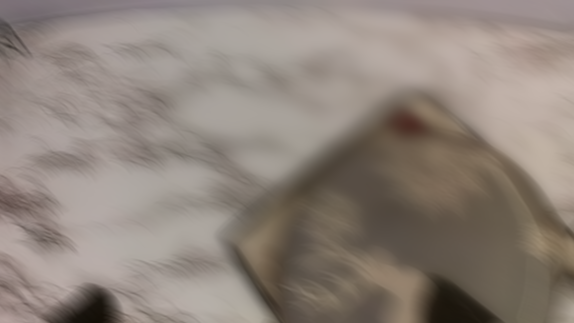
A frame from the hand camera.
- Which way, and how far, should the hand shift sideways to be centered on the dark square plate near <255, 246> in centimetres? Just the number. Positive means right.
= -0.5
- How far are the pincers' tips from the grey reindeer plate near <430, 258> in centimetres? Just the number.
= 18.1
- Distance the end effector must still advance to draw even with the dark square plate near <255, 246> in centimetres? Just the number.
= 13.6
